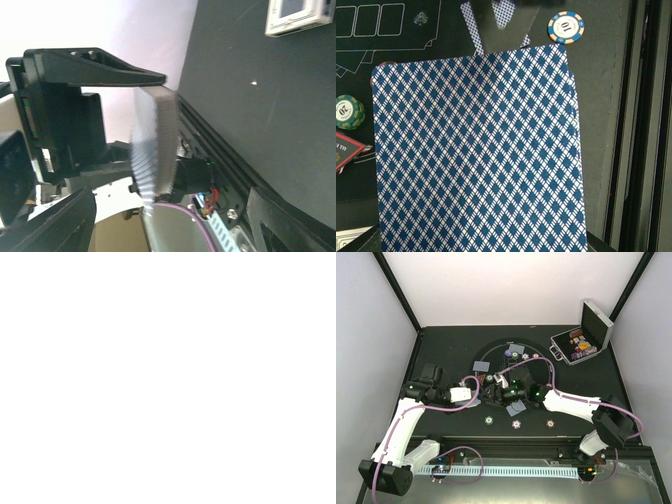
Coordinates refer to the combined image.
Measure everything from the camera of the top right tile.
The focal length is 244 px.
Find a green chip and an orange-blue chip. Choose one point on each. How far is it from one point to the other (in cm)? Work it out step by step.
Green chip: at (347, 111), depth ≈ 29.2 cm
Orange-blue chip: at (566, 28), depth ≈ 27.8 cm
Gap across the image ≈ 27.6 cm
Depth gap = 29.2 - 27.8 = 1.4 cm
Straight-line distance = √(gap across the image² + depth gap²) = √(27.6² + 1.4²) = 27.6 cm
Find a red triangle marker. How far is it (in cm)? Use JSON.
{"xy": [341, 150], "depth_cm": 29.0}
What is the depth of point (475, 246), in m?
0.072
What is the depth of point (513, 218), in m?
0.070
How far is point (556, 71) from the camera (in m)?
0.072
